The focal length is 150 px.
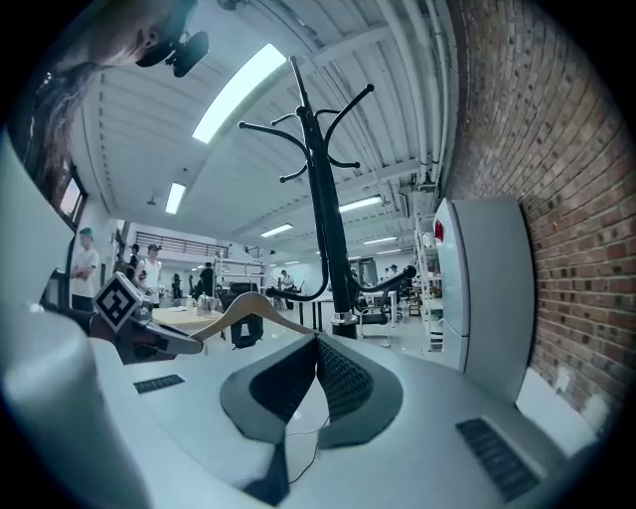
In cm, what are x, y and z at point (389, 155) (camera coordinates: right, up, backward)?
(112.3, 162.2, -200.6)

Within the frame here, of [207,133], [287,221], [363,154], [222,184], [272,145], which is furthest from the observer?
[287,221]

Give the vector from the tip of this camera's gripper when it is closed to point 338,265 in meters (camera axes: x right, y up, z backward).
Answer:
(0.044, 0.035, -0.180)

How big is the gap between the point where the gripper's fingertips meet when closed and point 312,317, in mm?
3771

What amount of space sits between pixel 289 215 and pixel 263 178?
1.144m

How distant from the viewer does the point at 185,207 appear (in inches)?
107.25

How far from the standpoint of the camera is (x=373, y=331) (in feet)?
8.992

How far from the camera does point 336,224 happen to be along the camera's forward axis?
0.296 m

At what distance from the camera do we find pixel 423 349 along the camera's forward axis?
5.488 ft

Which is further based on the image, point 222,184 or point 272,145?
point 222,184

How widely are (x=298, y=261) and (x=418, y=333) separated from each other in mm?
3374

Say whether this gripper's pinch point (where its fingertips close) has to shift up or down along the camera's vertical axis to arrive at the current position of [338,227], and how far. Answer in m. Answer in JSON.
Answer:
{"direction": "up", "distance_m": 0.112}

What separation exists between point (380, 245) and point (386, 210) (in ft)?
3.941

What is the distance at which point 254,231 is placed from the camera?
13.041 ft

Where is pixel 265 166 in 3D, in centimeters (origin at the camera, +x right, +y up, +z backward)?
(-84.9, 144.7, -211.7)

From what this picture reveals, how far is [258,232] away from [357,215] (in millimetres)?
2796

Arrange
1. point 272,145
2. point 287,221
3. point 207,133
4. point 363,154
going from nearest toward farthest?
point 207,133 < point 272,145 < point 363,154 < point 287,221

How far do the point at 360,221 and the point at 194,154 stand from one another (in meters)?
4.137

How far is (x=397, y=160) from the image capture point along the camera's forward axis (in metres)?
2.089

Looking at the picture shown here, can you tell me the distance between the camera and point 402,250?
429.0cm

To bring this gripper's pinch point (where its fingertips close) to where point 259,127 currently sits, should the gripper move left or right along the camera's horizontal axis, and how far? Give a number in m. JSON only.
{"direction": "left", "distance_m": 0.155}

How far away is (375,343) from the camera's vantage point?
2168 millimetres

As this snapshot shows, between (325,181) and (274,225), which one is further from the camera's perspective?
(274,225)

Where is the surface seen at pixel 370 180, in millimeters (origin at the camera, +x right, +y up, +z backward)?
(912, 1360, -2423)

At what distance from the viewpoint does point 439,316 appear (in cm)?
229.2

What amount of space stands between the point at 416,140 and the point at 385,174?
0.758 m

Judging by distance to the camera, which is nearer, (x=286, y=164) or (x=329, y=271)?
(x=329, y=271)
